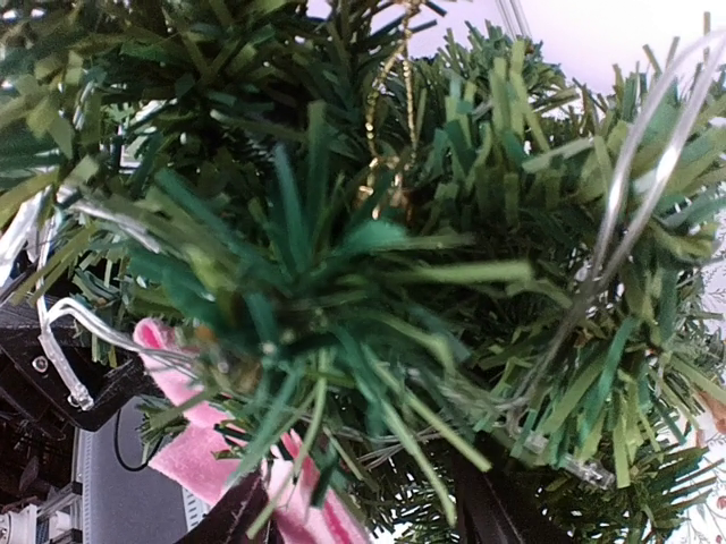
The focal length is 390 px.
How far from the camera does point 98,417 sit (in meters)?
0.12

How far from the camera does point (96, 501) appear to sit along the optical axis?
540 millimetres

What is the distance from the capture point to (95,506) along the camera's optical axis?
0.53m

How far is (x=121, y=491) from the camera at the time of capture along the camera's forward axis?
519 millimetres

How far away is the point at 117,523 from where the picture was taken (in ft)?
1.58

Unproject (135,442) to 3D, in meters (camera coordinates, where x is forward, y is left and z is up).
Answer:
(0.573, 0.419, -0.317)

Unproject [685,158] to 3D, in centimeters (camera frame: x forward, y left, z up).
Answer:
(5.7, -6.5, 2.2)

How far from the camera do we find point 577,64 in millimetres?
504

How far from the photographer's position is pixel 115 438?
61.5 centimetres

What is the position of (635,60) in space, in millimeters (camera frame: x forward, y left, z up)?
(386, -371, 286)

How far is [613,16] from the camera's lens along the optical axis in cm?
36.5

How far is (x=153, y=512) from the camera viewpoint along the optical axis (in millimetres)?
459
